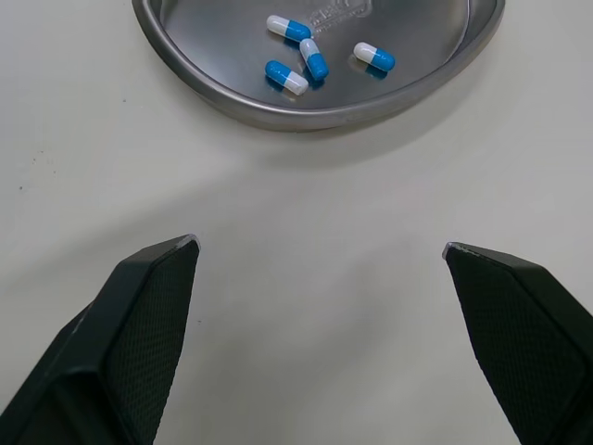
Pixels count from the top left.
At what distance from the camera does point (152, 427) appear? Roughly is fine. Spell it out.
seven centimetres

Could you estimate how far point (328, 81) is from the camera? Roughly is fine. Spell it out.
sixteen centimetres

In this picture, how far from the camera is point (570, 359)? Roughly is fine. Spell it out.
six centimetres

